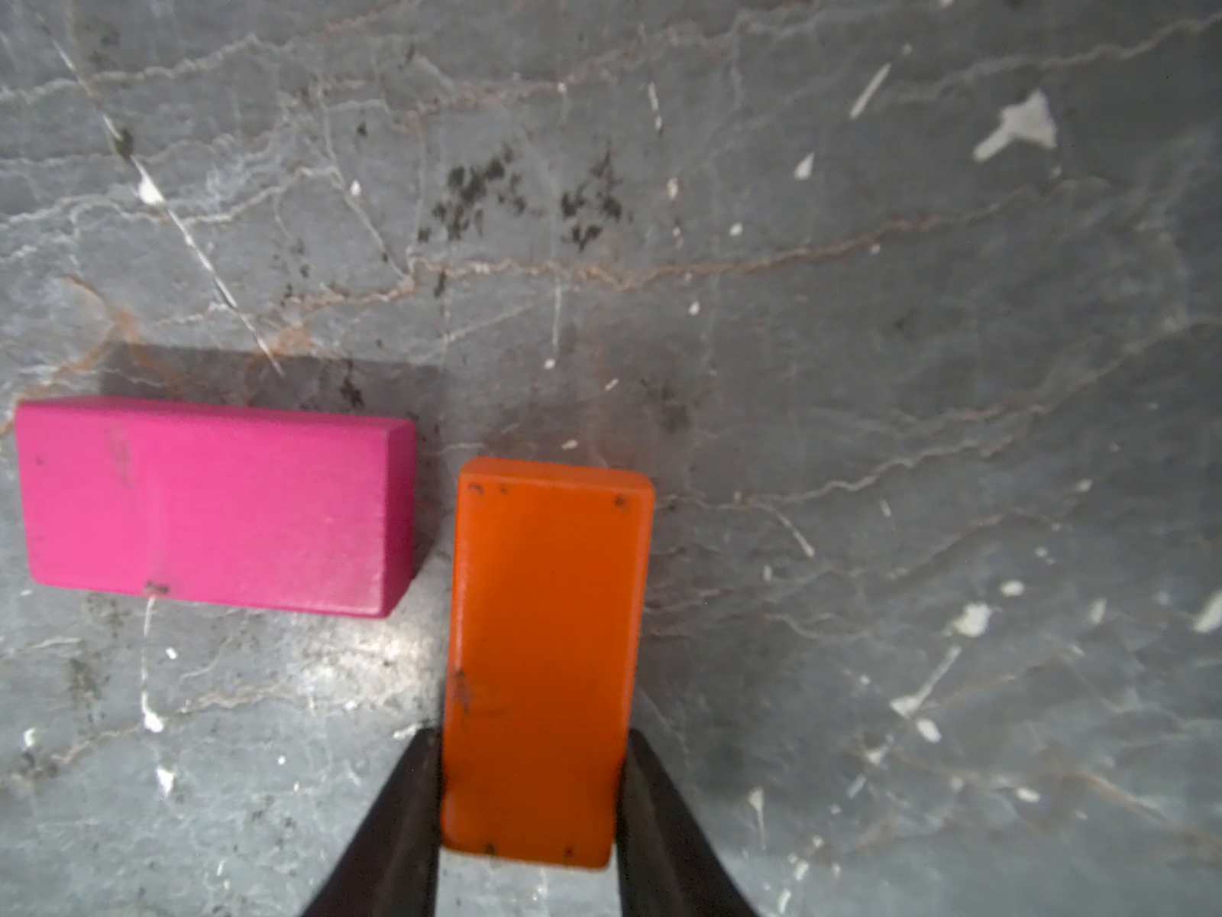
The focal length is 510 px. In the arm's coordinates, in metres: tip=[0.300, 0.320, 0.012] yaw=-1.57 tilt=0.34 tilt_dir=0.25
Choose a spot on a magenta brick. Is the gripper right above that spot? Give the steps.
Magenta brick: at (209, 505)
Where the gripper would land: (538, 752)
Gap right in the picture ≈ -0.050 m
Gap up in the picture ≈ 0.046 m
Picture right, in the arm's axes = (cos(yaw), sin(yaw)) = (cos(-1.57), sin(-1.57)) = (0.001, -1.000)
Picture up, in the arm's axes = (-sin(yaw), cos(yaw)) = (1.000, 0.001)
Move = gap right · picture right + gap up · picture up = -0.050 · (0.001, -1.000) + 0.046 · (1.000, 0.001) = (0.046, 0.050) m
New position = tip + move = (0.300, 0.320) + (0.046, 0.050) = (0.346, 0.370) m
Distance to move = √(0.046² + 0.050²) = 0.068 m
Lined up (within 0.02 m)? 0.068 ≥ 0.02, so no
